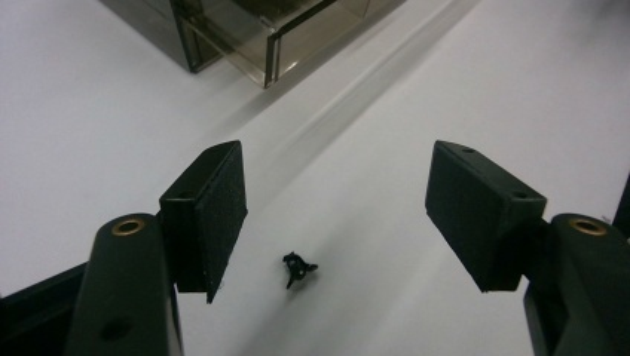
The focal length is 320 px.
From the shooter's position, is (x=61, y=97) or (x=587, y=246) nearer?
(x=587, y=246)

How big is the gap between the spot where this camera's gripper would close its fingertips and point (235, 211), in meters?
0.04

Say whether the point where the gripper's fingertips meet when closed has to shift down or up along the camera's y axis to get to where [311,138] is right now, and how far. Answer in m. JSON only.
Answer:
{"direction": "up", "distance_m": 0.025}

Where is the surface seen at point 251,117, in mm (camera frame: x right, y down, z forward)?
(-37, -36, 190)

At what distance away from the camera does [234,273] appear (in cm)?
14.6

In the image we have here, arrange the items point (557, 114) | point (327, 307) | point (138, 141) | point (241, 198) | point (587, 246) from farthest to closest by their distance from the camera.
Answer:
point (557, 114)
point (138, 141)
point (327, 307)
point (241, 198)
point (587, 246)

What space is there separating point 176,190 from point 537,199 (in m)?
0.08

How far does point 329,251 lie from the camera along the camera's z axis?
15.6cm

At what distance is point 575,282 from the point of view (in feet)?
0.19

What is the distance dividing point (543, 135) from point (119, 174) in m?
0.25

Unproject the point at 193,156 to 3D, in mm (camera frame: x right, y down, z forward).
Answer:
(-65, -12, 174)

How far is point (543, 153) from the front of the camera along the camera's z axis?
0.654 ft

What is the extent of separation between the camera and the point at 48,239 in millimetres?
145

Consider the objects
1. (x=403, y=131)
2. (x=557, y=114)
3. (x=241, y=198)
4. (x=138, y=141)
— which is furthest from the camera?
(x=557, y=114)

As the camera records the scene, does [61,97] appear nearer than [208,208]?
No

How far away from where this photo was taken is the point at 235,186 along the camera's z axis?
0.321 feet

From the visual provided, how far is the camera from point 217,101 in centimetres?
19.3

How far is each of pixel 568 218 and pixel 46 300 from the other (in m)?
0.11

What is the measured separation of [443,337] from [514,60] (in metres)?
0.21

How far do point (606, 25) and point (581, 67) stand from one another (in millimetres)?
71

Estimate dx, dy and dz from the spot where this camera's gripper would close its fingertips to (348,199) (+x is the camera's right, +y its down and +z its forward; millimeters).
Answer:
(8, 9, 59)

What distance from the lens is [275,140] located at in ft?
0.60

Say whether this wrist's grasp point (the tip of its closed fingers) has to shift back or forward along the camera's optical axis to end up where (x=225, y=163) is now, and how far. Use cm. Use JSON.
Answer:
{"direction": "back", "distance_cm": 2.1}

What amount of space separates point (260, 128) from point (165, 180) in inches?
2.31

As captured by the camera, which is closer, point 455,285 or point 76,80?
point 455,285

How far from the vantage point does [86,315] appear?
0.05m

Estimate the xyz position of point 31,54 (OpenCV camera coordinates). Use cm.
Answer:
(-17.3, -7.6, 19.5)
